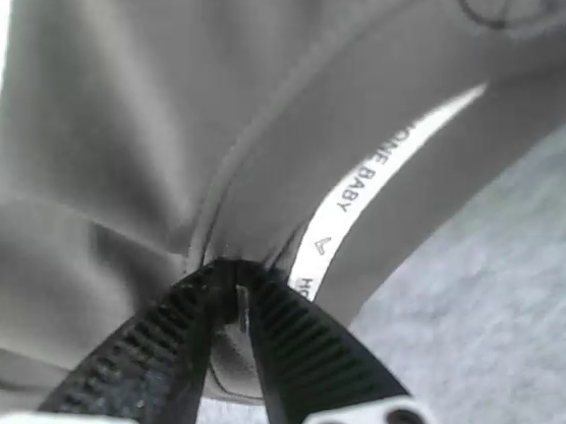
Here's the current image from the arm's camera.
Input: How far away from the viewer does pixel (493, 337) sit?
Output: 0.135 m from the camera.
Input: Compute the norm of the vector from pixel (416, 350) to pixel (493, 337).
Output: About 0.022 m, straight-line.
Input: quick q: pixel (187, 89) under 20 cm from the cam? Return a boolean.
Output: true
